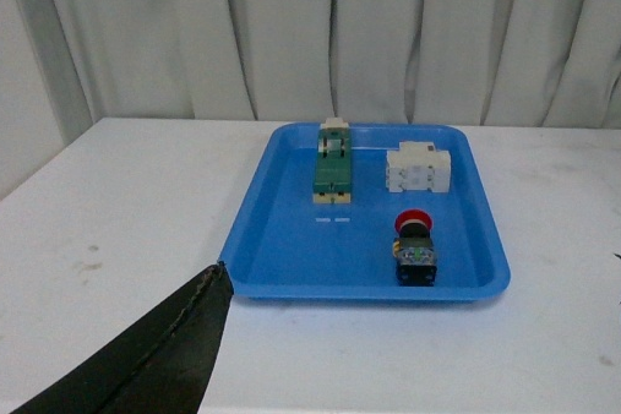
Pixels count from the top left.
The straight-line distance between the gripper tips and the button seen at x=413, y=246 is 36.7 cm.
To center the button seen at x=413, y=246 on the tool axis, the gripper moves 2.7 cm to the right and 22.9 cm down.
